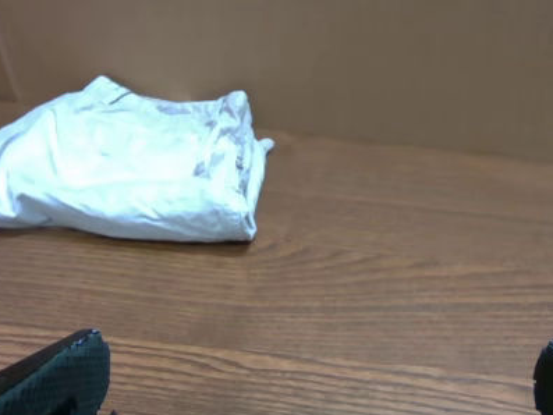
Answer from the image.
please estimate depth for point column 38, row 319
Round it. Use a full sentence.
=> The distance between the lens and point column 38, row 319 is 13 in.
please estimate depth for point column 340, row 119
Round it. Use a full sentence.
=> The distance between the lens and point column 340, row 119 is 23 in.
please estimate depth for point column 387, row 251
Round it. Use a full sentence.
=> The distance between the lens and point column 387, row 251 is 16 in.
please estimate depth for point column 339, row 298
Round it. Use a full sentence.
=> The distance between the lens and point column 339, row 298 is 14 in.
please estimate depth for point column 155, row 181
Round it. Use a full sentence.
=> The distance between the lens and point column 155, row 181 is 16 in.
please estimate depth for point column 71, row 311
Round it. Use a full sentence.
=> The distance between the lens and point column 71, row 311 is 13 in.
